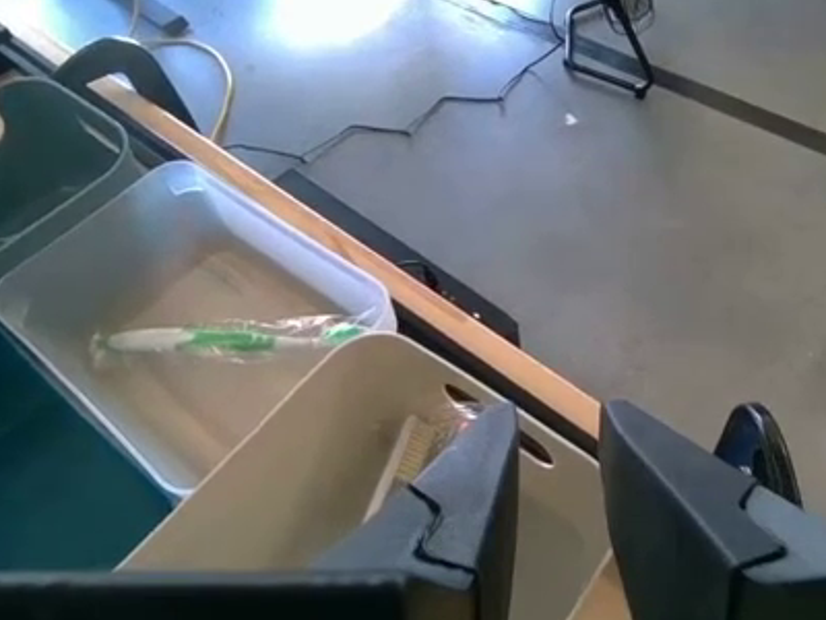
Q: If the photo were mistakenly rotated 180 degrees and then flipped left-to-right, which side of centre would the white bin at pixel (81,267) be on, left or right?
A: left
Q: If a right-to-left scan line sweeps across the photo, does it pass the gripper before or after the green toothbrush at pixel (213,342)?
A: before
